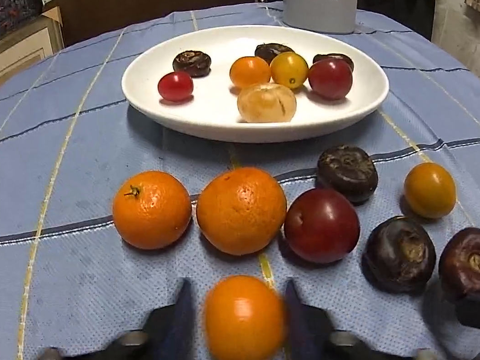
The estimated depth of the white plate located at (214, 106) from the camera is 23.2 cm.
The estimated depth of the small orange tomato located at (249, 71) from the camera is 21.8 cm.
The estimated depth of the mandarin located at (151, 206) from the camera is 13.6 cm.
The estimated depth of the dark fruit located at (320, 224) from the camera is 12.7 cm.
